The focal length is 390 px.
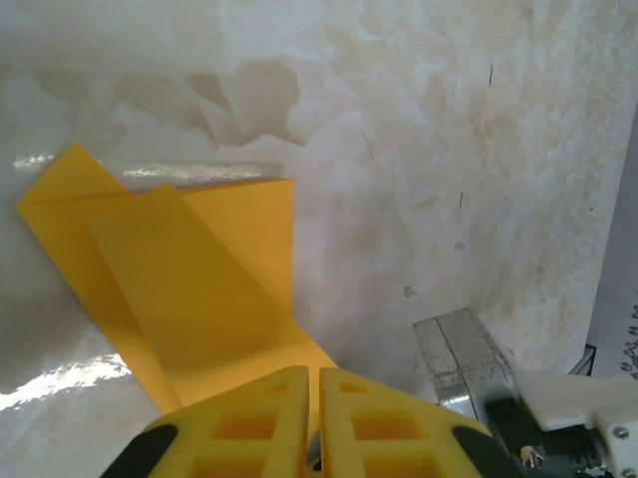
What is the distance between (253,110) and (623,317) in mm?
686

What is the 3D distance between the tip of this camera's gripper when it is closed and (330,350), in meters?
0.081

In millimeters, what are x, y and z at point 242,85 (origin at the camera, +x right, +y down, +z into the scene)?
(-21, -48, 120)

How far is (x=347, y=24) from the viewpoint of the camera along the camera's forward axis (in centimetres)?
14.3

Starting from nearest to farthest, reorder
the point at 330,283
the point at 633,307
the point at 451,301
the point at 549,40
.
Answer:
the point at 330,283, the point at 451,301, the point at 549,40, the point at 633,307

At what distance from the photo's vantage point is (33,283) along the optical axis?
9.3 centimetres

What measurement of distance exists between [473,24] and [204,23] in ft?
0.510

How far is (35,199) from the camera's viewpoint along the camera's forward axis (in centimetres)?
8.9

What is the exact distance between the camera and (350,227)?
0.546 ft

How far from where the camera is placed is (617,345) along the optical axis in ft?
1.954

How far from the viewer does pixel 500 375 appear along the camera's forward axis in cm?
10.5

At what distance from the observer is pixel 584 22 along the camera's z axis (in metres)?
0.313

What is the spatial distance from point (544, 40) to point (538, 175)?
0.319ft

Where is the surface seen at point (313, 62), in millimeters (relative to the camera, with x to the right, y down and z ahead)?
(0, -63, 136)

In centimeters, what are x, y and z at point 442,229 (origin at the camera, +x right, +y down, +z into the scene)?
(7.2, -0.7, 21.9)

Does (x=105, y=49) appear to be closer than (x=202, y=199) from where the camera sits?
Yes

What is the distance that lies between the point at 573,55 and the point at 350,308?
29.3 centimetres

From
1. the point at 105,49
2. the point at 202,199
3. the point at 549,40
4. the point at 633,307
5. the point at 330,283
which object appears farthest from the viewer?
the point at 633,307

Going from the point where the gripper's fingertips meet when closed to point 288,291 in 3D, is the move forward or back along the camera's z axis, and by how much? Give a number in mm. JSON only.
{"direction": "forward", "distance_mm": 54}

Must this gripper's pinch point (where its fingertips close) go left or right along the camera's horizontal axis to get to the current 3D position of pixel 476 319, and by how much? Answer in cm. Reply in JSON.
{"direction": "right", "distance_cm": 5.1}

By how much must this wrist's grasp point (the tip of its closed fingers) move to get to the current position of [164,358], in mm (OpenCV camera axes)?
(-41, -3, 12)

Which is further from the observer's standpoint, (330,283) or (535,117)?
(535,117)

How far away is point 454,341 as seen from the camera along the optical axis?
11.8 centimetres

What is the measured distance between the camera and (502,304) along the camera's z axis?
30.5 cm

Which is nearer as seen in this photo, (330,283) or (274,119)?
(274,119)

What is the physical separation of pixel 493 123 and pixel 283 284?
0.176 m

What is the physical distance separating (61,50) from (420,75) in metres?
0.144
